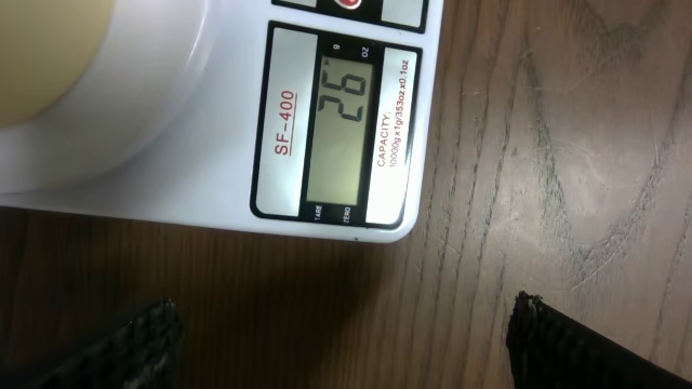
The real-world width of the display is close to 2 centimeters.
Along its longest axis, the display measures 5 centimeters.
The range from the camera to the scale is 12 centimeters.
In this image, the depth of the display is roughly 13 centimeters.
